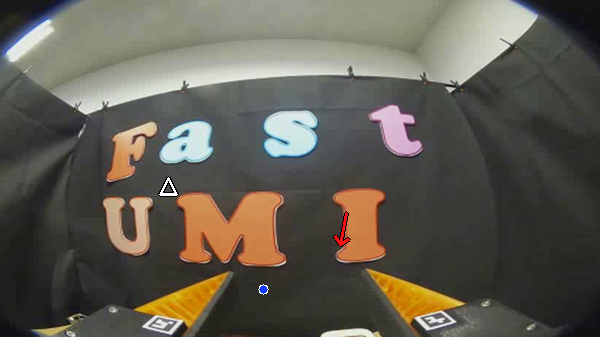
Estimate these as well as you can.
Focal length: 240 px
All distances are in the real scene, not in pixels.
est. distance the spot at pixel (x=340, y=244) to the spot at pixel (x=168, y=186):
63.0 centimeters
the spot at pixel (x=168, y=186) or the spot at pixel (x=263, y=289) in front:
the spot at pixel (x=263, y=289)
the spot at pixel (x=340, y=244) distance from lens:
70.0 centimeters
